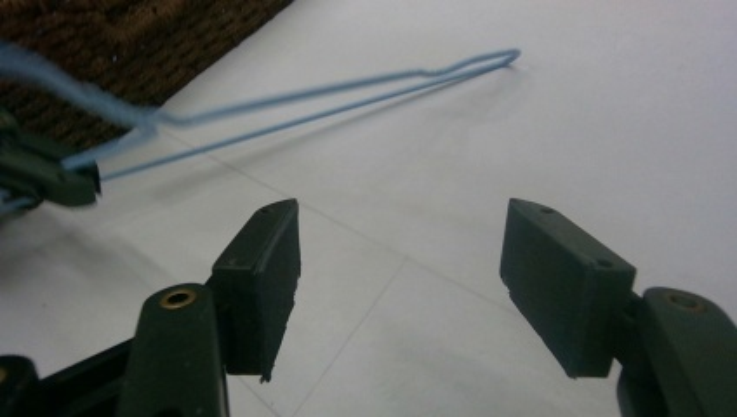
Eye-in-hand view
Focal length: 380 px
Query: From the camera, how far is the spot at pixel <301, 391>?
Result: Approx. 16.5 cm
Query: distance from camera to the spot at pixel <633, 369>?
Result: Approx. 6.4 cm
Query: If I'm looking through this camera, how far away is the spot at pixel <313, 245>?
Result: Approx. 21.1 cm
